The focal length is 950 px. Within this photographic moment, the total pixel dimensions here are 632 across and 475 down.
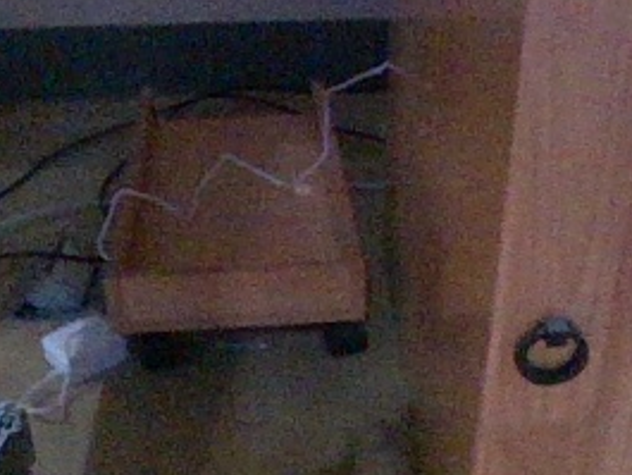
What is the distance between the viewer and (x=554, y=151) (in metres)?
0.466

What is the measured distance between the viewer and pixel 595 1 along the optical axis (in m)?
0.425

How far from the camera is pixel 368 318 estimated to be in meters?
1.029

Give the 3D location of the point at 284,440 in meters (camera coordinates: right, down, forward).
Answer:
(-0.028, 0.187, 0.878)

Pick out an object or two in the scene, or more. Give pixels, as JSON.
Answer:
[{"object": "wooden wheeled board", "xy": [232, 254]}, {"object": "ring handle", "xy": [552, 347]}]

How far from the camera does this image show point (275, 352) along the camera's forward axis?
3.225 ft

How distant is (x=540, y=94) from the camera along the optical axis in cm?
44.8

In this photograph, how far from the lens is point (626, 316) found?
52.4 centimetres

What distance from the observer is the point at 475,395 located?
0.565 meters

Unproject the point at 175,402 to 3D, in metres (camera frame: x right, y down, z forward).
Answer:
(-0.136, 0.159, 0.923)

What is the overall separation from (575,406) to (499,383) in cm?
5.2

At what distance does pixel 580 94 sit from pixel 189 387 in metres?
0.593

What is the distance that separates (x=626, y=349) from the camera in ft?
1.761
